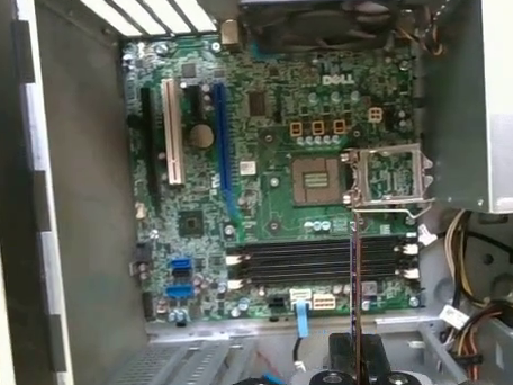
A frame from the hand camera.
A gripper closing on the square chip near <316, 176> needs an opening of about 4.0 cm.
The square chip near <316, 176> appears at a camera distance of 38.3 cm.
